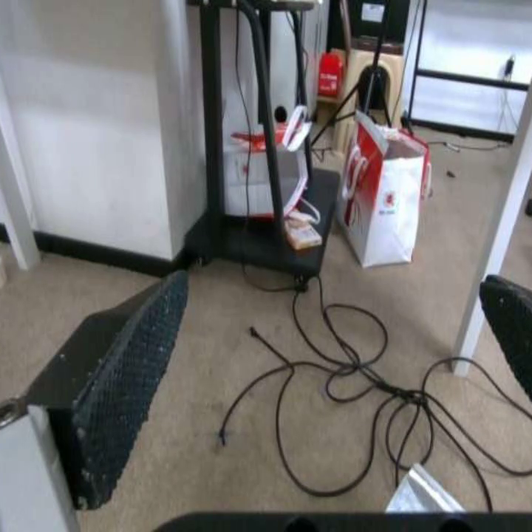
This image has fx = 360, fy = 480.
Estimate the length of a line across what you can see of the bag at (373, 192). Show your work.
Actual size ≈ 27.3 cm
Edges: (342, 185), (420, 203)
Apparent size = √((420 - 342)² + (203 - 185)²) = 80 px
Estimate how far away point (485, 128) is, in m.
2.696
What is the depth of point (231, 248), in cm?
108.9
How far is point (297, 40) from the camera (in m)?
1.411
